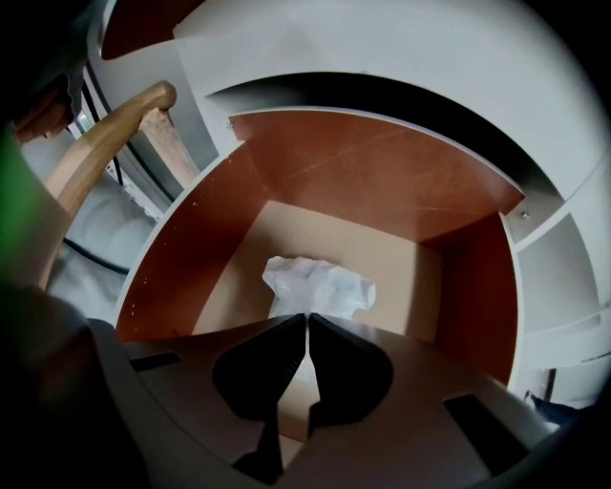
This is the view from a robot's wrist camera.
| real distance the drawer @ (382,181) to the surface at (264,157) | 12.9cm. |
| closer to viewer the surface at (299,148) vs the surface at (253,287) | The surface at (299,148). |
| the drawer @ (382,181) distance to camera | 12.2cm. |
